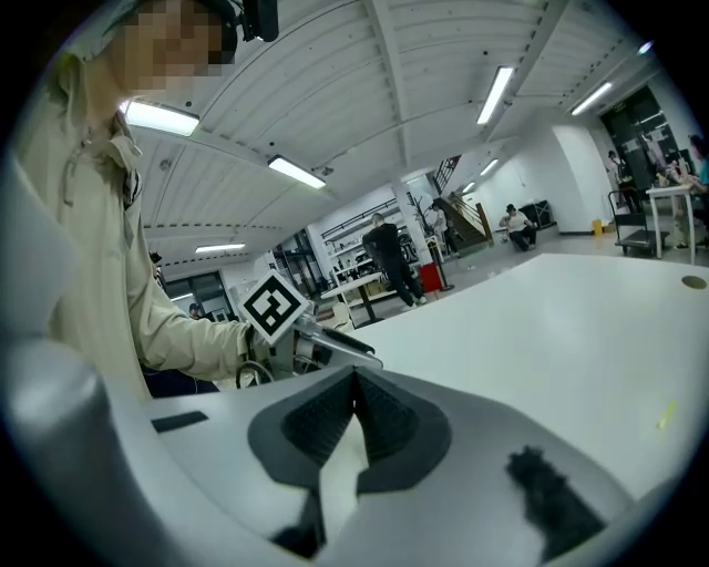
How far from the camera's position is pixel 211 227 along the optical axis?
2539mm

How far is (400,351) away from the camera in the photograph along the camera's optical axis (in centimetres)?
31.7

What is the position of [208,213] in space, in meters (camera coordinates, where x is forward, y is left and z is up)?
(2.179, 2.530, 1.197)

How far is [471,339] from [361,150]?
327.0 cm

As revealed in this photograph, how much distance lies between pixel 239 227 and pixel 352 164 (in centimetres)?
269.9

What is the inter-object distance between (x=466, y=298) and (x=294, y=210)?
155.70 inches

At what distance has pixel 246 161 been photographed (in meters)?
1.504

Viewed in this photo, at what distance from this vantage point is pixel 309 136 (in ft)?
5.832

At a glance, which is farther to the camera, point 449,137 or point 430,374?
point 449,137

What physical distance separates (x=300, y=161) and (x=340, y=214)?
2.357 metres

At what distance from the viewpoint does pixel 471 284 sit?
8.523 feet

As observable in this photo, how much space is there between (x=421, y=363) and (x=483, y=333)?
0.126 meters

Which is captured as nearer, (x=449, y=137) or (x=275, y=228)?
(x=449, y=137)

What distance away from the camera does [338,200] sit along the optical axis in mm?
3883

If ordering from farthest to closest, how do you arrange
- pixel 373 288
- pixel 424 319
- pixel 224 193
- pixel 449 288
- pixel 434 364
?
1. pixel 373 288
2. pixel 449 288
3. pixel 224 193
4. pixel 424 319
5. pixel 434 364

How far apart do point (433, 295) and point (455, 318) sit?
8.919 feet

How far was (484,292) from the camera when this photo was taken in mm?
368

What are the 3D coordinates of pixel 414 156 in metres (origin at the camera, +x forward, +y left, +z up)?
(3.112, -1.298, 2.836)

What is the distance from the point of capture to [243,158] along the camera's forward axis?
1.442 meters

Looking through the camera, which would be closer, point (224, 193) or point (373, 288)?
point (224, 193)

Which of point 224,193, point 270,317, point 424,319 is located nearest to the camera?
point 270,317

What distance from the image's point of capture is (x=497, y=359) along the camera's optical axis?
185 millimetres

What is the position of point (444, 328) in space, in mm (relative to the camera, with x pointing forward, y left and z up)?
(325, -187, -96)
